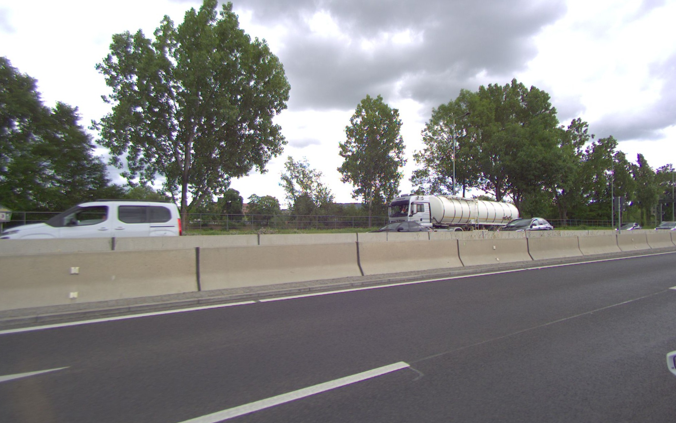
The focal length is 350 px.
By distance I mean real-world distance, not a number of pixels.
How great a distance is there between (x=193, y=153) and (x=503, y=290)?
28102 millimetres

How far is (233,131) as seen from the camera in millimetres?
29688

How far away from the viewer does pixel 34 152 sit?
23.9 meters

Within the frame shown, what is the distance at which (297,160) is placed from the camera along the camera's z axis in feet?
126

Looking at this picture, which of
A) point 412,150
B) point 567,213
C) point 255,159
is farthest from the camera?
point 567,213

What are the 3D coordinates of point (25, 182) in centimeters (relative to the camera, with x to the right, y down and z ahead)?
(-1961, -174, 2238)

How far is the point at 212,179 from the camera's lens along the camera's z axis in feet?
93.5

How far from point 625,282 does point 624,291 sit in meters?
1.31

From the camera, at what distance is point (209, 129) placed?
96.3ft

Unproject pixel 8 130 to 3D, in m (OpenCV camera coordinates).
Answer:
(-22.97, -5.39, 24.88)

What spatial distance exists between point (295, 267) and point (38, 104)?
81.6 ft

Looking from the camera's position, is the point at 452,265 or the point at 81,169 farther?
the point at 81,169

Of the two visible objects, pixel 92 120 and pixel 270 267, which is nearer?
pixel 270 267

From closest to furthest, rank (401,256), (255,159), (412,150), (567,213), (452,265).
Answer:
(401,256) → (452,265) → (255,159) → (412,150) → (567,213)

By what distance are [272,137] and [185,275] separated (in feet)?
84.4

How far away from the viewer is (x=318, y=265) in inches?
301

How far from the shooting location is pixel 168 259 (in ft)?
20.0

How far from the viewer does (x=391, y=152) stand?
40.1m

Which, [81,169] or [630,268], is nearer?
[630,268]

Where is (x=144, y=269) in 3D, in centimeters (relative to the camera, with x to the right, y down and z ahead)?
(-321, 92, 589)

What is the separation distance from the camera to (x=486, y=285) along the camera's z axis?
7.41m

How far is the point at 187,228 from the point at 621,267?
42.4ft

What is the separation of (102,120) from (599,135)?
222 ft
